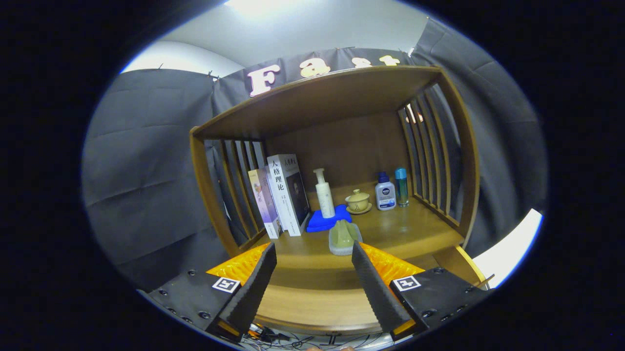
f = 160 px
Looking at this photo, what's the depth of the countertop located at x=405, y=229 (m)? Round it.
That's 0.35 metres.
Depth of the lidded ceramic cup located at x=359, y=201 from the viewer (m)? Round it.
The camera is 0.49 metres from the lidded ceramic cup located at x=359, y=201.
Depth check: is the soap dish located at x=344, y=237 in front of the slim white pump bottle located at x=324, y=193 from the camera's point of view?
yes
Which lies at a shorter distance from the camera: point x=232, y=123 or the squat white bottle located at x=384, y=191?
Point x=232, y=123, by the look of it.
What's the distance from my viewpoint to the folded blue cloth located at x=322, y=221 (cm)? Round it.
Somewhere near 47 centimetres.
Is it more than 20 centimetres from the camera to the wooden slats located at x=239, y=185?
yes
